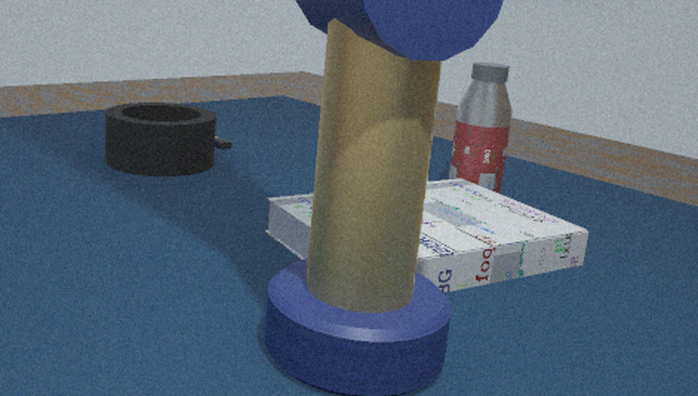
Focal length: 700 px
The camera is separated from the surface at (22, 171) by 59.7 cm.
The camera is separated from the surface at (408, 175) by 32.2 cm.
The camera is separated from the surface at (304, 106) by 101.6 cm.
The camera is separated from the bottle @ (482, 128) by 60.0 cm.
The camera is separated from the surface at (347, 128) by 31.5 cm.
The camera is separated from the surface at (144, 110) by 68.3 cm.
In the depth comparison of the surface at (22, 310) and the surface at (91, 156), the closer one is the surface at (22, 310).
Measured point to point, the surface at (144, 110) and the bottle @ (482, 128) are 32.7 cm apart.
